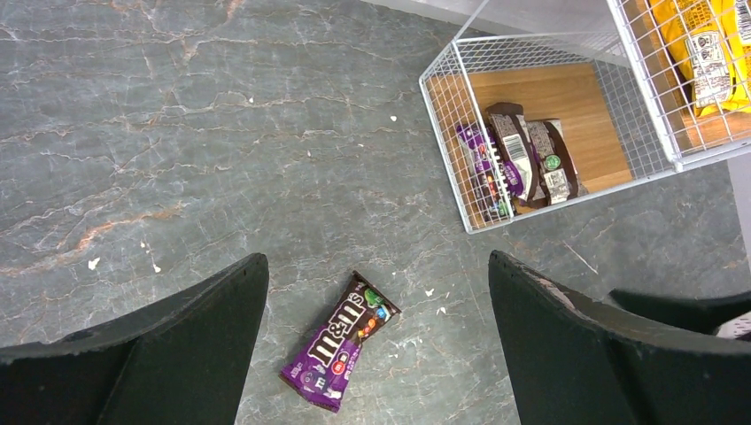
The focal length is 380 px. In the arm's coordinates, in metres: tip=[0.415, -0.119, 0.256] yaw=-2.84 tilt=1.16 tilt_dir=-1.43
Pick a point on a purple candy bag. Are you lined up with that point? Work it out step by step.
Purple candy bag: pixel (316, 374)
Where the gripper would land if it went straight down: (295, 292)
Offset right in the picture: about 0.019 m
Offset up in the picture: about -0.073 m
Picture right, in the arm's axes = (cos(yaw), sin(yaw)) = (cos(-2.84), sin(-2.84)) = (-0.955, -0.297)
Picture up, in the arm's axes = (-sin(yaw), cos(yaw)) = (0.297, -0.955)
Move = offset right * picture right + offset up * picture up = 0.019 * (-0.955, -0.297) + (-0.073) * (0.297, -0.955) = (-0.040, 0.064) m
Target = tip + move = (0.415, -0.119) + (-0.040, 0.064) = (0.375, -0.055) m
Length of the move = sqrt((-0.040)^2 + 0.064^2) = 0.075 m
Lined up (within 0.02 m)? 0.075 >= 0.02, so no
